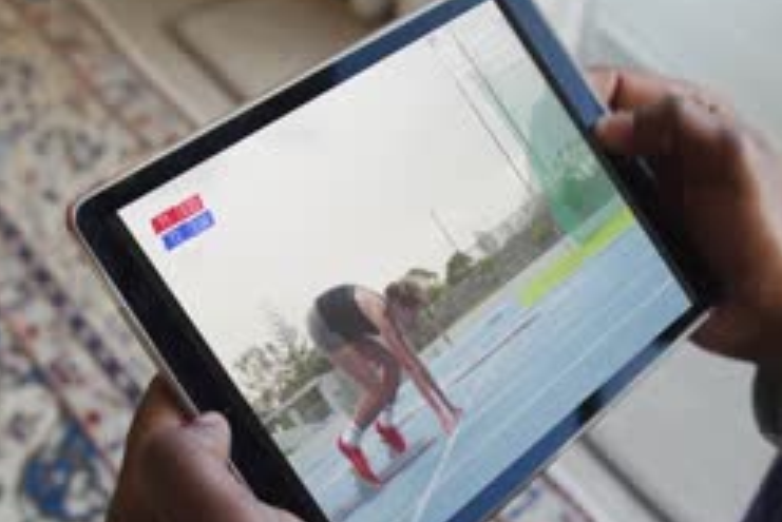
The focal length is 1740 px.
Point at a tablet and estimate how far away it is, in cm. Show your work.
Position in the image: (400, 276)
Endpoints: (204, 409), (596, 112)
Size in pixels = √((596 - 204)² + (409 - 112)²) = 492 px
Real size ≈ 21.0 cm
Distance = focal length · real size / size in pixels = 1740 · 21.0 / 492 = 74.3 cm
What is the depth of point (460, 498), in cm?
74.6
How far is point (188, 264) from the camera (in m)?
0.690
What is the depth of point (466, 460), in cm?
75.0
